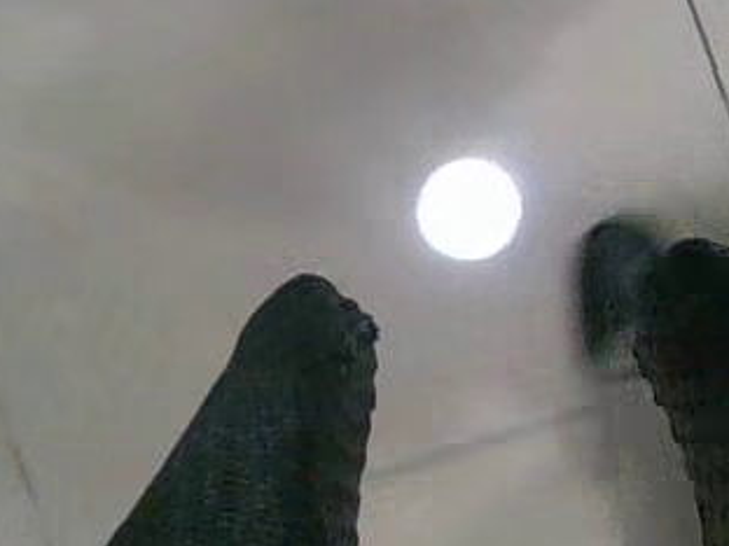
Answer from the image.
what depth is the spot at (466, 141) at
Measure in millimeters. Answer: about 662 mm
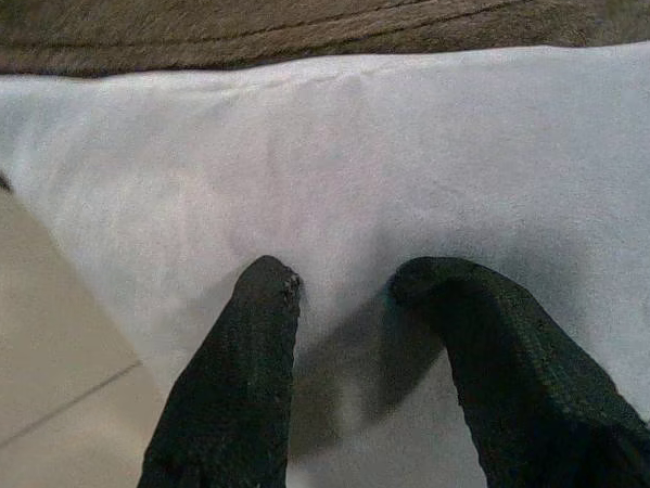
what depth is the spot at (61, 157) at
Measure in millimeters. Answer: about 118 mm
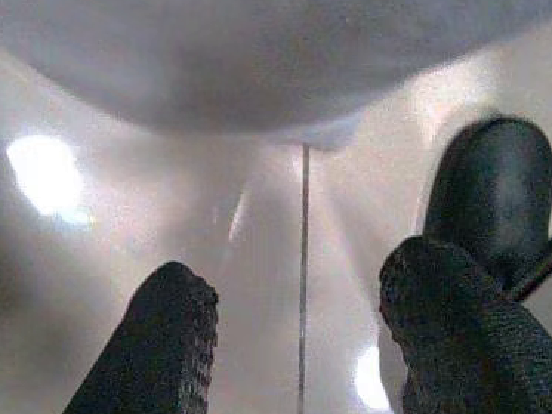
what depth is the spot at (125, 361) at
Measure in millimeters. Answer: about 71 mm
